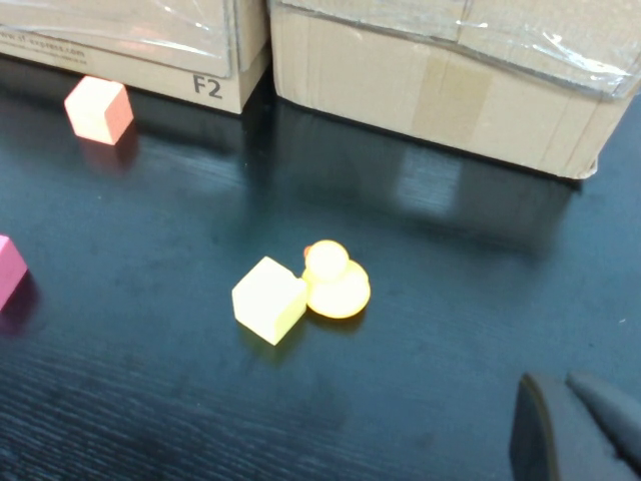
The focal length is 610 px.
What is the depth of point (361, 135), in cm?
53.2
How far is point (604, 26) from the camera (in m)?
0.39
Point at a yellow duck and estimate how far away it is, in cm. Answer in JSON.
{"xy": [339, 291], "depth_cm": 40.9}
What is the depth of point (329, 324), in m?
0.42
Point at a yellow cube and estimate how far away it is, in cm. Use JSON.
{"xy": [270, 298], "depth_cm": 39.4}
